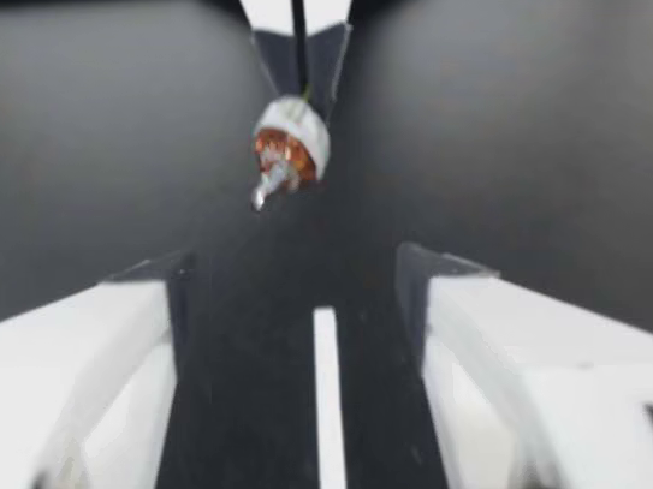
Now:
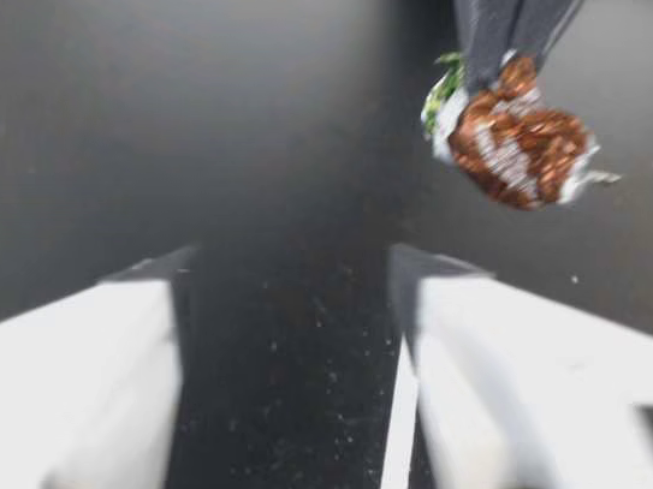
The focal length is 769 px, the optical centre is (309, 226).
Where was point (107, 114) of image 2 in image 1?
[26, 237]
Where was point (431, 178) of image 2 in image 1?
[315, 202]
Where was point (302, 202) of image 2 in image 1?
[208, 258]
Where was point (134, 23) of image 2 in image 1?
[33, 152]
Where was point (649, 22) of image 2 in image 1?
[485, 6]
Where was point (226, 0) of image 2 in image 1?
[109, 107]
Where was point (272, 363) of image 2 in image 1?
[208, 400]
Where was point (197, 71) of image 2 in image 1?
[96, 176]
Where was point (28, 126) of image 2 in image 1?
out of view
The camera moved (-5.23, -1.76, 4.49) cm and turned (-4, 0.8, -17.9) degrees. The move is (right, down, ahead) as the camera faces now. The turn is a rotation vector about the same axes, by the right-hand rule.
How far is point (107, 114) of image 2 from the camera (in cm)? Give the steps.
In image 1: (26, 237)
Lens distortion: small
With the camera's turn undone = (26, 237) rotated by (4, -0.8, 17.9) degrees = (31, 94)
Disparity in x = 31 - 107 = -76 px
Pixels from centre = 31 - 309 = -278 px
Depth = (focal length * move right - pixels from centre * move ahead) / disparity = (769 * (-5.23) - (-278) * 4.49) / (-76) = (-4021.87 - (-1248.22)) / (-76) = -2773.65 / (-76) = 36.5 cm
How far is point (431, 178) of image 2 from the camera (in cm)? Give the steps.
In image 1: (315, 202)
Lens distortion: small
With the camera's turn undone = (315, 202) rotated by (4, -0.8, 17.9) degrees = (320, 150)
Disparity in x = 320 - 431 = -111 px
Pixels from centre = 320 - 309 = 11 px
Depth = (focal length * move right - pixels from centre * move ahead) / disparity = (769 * (-5.23) - 11 * 4.49) / (-111) = (-4021.87 - 49.39) / (-111) = -4071.26 / (-111) = 36.7 cm
